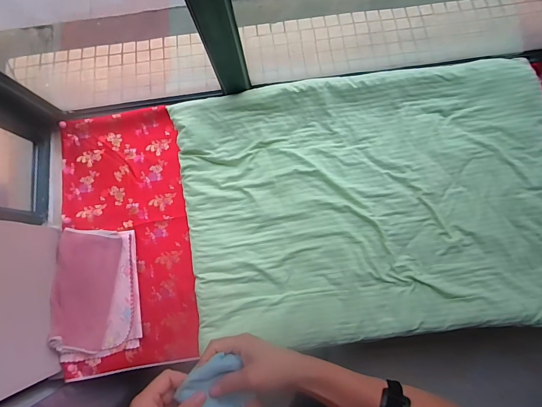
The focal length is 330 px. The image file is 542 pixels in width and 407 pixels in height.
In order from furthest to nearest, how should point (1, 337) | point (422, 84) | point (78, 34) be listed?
1. point (78, 34)
2. point (422, 84)
3. point (1, 337)

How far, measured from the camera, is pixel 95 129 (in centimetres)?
115.2

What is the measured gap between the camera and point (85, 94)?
118.1 centimetres

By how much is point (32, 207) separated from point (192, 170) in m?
0.531

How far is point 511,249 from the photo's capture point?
3.100ft

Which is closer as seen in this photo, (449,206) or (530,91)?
(449,206)

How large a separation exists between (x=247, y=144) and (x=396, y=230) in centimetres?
53.9

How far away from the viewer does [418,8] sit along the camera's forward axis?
1282 millimetres

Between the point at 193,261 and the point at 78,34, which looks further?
the point at 78,34

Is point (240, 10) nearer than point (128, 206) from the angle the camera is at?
No

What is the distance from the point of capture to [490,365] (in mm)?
1333

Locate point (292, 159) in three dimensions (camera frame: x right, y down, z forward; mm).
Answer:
(72, -143, 1071)

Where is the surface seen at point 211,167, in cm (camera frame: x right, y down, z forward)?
(-19.0, -11.7, 107.4)

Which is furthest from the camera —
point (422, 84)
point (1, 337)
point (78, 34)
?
point (78, 34)

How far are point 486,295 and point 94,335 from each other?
1.146 meters

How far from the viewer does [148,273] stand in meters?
1.067

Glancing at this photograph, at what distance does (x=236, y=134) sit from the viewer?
107.2 cm

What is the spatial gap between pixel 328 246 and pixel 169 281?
1.680 ft

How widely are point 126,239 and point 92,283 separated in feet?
0.533

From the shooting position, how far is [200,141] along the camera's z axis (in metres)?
1.077

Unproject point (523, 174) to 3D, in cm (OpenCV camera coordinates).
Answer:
(77.4, -9.0, 97.9)

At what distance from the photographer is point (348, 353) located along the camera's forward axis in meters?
1.682

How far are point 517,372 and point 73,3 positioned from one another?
3.083 m
